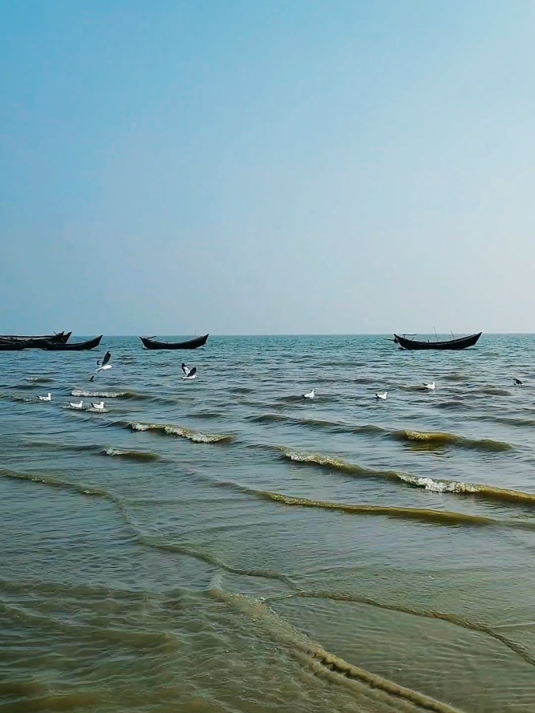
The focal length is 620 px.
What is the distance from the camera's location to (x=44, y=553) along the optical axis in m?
5.62

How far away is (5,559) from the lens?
5.43 m

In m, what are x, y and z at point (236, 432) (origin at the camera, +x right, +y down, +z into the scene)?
(-0.69, 1.71, 13.94)

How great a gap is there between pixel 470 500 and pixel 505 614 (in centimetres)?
357

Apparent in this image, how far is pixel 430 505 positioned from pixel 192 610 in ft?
13.2

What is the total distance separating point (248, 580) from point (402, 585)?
1238 mm

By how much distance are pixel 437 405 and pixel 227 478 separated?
11209mm

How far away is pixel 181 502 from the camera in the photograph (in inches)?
303

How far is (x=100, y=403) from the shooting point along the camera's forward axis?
18.8 meters

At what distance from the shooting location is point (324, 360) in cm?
4912

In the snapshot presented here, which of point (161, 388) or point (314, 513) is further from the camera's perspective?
point (161, 388)

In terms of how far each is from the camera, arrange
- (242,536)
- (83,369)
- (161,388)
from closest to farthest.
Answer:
(242,536), (161,388), (83,369)

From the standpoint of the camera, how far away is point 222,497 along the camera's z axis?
802 cm

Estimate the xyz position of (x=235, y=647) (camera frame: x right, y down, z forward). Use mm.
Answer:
(-200, 1829, 3898)

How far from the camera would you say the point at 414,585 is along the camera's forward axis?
16.3 ft

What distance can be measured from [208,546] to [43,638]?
7.07 ft

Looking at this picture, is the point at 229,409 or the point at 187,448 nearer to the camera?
the point at 187,448

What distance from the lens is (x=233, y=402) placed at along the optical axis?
66.7 feet

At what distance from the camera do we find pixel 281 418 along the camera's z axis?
16.2m

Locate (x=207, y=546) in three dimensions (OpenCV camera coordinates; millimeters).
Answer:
(-573, 1826, 5965)

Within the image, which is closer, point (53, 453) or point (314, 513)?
point (314, 513)

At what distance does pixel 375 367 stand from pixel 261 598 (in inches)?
1404

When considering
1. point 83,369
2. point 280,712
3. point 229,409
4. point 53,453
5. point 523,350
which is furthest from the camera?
point 523,350
